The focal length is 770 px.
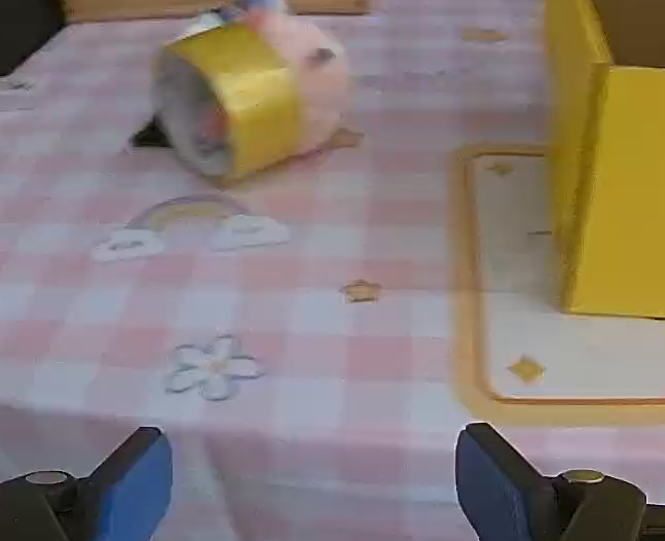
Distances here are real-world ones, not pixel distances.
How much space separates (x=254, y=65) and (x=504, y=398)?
20.8cm

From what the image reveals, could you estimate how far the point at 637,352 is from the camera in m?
0.30

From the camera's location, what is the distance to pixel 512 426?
28.0cm

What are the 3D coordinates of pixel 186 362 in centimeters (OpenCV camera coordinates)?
(-6.1, 3.8, 31.5)

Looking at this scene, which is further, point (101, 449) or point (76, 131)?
point (76, 131)

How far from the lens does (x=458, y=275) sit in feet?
1.15

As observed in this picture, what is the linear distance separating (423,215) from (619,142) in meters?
0.14

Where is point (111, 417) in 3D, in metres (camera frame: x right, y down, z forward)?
(-0.088, 0.058, 0.293)

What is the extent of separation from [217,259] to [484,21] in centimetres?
36.1

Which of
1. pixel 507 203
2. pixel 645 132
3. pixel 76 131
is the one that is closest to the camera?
pixel 645 132

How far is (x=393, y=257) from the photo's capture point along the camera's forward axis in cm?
36.4

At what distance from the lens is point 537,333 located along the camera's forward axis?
0.32 m

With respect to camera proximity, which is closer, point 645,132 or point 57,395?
point 645,132

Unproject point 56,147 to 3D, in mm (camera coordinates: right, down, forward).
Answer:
(-179, -79, 473)

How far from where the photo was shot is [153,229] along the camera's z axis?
39.1 cm

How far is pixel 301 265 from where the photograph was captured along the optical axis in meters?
0.36

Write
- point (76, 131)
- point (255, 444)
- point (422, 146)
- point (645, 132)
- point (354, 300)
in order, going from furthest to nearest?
point (76, 131) > point (422, 146) > point (354, 300) > point (255, 444) > point (645, 132)

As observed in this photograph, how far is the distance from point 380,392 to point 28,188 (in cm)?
26.2

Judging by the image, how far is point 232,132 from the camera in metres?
0.38

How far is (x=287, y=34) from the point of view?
0.40m

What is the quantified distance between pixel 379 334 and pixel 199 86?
192 mm

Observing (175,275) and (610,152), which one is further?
(175,275)
